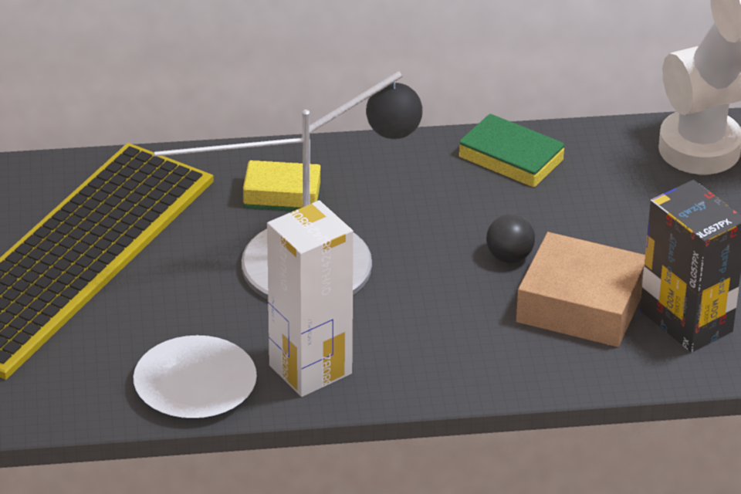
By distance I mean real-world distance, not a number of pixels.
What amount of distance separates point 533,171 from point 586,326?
0.292 m

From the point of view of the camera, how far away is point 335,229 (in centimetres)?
294.2

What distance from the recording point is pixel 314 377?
9.967 feet

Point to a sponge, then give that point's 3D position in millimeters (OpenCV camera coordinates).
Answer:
(512, 150), at (179, -122, 3367)

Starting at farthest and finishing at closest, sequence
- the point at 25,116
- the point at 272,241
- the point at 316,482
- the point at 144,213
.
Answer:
the point at 316,482
the point at 25,116
the point at 144,213
the point at 272,241

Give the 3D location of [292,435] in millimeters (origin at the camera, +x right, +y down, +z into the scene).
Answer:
(-88, 213, 3009)

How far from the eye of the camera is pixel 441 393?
3.052 metres

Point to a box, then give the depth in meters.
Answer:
(691, 265), 3.042 meters

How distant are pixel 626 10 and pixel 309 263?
839 millimetres

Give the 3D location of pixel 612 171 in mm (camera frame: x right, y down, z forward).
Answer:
(306, -95, 3378)

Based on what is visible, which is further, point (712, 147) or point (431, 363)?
point (712, 147)

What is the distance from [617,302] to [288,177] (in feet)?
1.532

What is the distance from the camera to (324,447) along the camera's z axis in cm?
402.2

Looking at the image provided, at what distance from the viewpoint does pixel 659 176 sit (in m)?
3.371

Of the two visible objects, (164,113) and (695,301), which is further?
(164,113)

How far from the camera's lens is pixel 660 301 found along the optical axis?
10.247ft

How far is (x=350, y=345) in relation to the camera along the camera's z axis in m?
3.046

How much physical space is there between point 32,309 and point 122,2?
1.723 feet

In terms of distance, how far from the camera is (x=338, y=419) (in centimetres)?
301.6
